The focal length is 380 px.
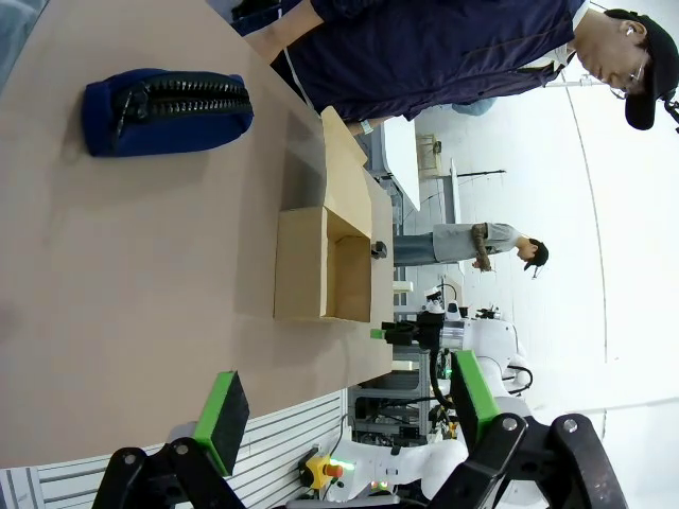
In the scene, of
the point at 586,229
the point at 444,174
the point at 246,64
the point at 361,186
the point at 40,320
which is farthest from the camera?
the point at 444,174

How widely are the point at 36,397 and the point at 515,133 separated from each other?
4.905m

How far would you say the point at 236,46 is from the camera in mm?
535

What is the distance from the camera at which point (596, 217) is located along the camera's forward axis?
11.889 ft

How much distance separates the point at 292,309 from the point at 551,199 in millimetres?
4192

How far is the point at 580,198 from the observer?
3.737 meters

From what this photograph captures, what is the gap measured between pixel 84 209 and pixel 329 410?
0.941 meters

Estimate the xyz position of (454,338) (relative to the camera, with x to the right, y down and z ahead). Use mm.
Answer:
(261, 179, 839)

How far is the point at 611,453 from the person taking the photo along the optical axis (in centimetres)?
301.9

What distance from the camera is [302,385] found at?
2.255 feet

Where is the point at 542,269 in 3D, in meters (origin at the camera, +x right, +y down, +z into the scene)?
(2.219, 0.104, 3.820)

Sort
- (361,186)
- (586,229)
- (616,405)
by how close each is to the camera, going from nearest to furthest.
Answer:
(361,186) → (616,405) → (586,229)

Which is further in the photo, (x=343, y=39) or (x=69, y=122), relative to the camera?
(x=343, y=39)

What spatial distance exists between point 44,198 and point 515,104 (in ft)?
16.514

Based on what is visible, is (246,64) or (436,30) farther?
(436,30)

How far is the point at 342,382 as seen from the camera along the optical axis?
0.853m

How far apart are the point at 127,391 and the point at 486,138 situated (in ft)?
15.615

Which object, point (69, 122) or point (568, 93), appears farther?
point (568, 93)

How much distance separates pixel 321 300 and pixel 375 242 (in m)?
0.561

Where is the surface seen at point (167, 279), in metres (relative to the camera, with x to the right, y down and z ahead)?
(-0.198, 0.022, 0.410)

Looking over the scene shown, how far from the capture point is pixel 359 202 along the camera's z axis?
0.788 meters

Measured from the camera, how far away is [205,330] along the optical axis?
0.466m

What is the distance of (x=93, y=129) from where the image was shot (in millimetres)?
291
